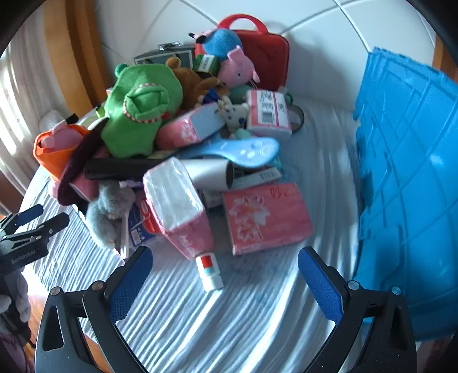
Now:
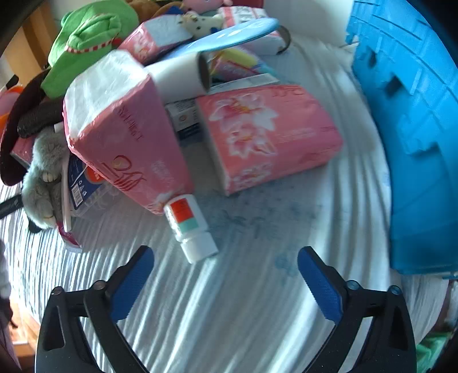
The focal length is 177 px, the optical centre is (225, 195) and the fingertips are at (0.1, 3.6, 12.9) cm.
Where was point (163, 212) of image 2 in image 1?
[195, 260]
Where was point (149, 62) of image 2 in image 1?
[192, 146]
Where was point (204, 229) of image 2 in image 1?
[217, 273]
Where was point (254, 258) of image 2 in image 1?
[244, 293]
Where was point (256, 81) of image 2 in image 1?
[266, 176]
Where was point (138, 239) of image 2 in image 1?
[175, 272]
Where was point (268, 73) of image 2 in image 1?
[275, 167]
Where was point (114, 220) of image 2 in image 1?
[159, 256]
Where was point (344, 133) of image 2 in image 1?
[325, 215]
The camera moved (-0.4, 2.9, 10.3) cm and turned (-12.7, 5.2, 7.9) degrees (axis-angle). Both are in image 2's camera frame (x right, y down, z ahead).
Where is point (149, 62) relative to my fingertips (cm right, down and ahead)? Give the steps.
In image 1: (192, 146)
Lens distortion: too large to triangulate
Depth by eye ≈ 15.9 cm
Right of the camera ≈ -9.4 cm
Down from the camera ≈ -16.6 cm
From the fingertips = (right, down, depth) - fingertips = (-9.4, -16.6, 15.9) - (0.1, 3.6, 12.9) = (-9.5, -20.2, 3.0) cm
Between the fingers? no
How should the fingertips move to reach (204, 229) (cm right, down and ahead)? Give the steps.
In image 1: (217, 273)
Lens distortion: small
Corrected for the turn = (217, 273) rotated by (12.7, -5.2, -7.9) degrees = (209, 231)
Shift in x = 209 - 204 = 5 px, too small to triangulate
Depth by eye ≈ 13.2 cm
Right of the camera = (x - centre x) * depth / focal length = (204 - 225) * 13.2 / 177 = -1.6 cm
Down from the camera = (y - centre y) * depth / focal length = (229 - 195) * 13.2 / 177 = 2.5 cm
From the fingertips = (right, down, depth) - fingertips = (-1.6, 2.5, 13.2) - (0.1, 3.6, 12.9) = (-1.7, -1.1, 0.3) cm
Between the fingers? maybe
